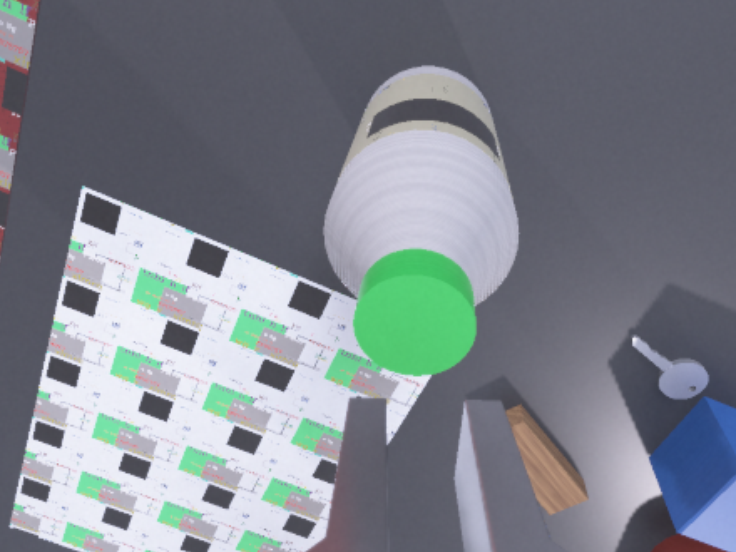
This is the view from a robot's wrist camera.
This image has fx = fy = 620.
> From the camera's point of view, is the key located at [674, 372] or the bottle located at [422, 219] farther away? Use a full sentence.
Between the bottle located at [422, 219] and the key located at [674, 372], the greater distance from the camera belongs to the key.
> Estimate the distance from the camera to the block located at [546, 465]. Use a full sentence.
The camera sees the block located at [546, 465] at a depth of 362 millimetres.
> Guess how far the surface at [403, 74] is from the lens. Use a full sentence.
From the lens, the surface at [403, 74] is about 265 millimetres away.
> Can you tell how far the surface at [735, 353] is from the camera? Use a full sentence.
The camera depth at the surface at [735, 353] is 329 millimetres.
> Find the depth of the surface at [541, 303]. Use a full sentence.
The depth of the surface at [541, 303] is 326 millimetres.
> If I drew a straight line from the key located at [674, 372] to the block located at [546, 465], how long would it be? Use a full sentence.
Taking depth into account, the key located at [674, 372] and the block located at [546, 465] are 89 millimetres apart.
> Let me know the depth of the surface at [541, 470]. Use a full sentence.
Looking through the camera, the surface at [541, 470] is about 364 millimetres away.
